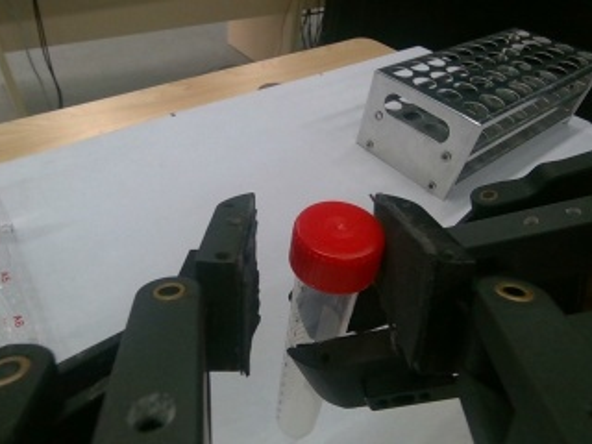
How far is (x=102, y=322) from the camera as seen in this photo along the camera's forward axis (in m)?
0.23

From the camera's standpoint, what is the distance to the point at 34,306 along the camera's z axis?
0.23 m

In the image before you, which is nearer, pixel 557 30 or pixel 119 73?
pixel 557 30

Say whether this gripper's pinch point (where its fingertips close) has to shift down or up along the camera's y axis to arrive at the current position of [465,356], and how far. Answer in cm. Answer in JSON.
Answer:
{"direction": "down", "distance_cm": 2.2}

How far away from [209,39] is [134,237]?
2.28 metres

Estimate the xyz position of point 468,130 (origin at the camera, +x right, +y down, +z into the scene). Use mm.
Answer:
(127, -67, 302)

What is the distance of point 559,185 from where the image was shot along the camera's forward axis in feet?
0.38

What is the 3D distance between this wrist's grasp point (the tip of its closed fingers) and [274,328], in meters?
0.14

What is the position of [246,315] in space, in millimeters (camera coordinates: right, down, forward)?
(-10, 20, 84)

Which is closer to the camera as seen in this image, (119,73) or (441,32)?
(441,32)

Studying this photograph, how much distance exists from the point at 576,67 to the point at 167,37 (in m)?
2.27

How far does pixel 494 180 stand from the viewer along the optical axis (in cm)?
37.2

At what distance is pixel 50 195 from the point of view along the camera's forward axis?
294 mm

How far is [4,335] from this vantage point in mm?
141

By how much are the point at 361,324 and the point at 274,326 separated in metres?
0.11

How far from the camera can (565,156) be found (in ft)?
1.36

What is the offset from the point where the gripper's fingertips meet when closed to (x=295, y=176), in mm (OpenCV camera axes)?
(-5, -41, 233)

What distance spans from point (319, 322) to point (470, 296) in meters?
0.04

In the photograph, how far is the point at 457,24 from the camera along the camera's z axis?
1.11 meters

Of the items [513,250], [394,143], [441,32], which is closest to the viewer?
[513,250]

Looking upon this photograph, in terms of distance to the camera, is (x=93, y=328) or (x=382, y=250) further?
(x=93, y=328)

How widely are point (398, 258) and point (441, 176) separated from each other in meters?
0.28

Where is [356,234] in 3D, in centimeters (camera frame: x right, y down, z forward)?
(1.2, 0.3, 8.5)

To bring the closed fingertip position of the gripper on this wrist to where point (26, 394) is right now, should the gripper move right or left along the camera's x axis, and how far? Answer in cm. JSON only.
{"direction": "left", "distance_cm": 3.9}

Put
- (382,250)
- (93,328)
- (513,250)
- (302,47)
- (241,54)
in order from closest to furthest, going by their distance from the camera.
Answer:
(382,250) < (513,250) < (93,328) < (302,47) < (241,54)

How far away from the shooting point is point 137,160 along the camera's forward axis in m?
0.34

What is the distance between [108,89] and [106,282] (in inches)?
70.02
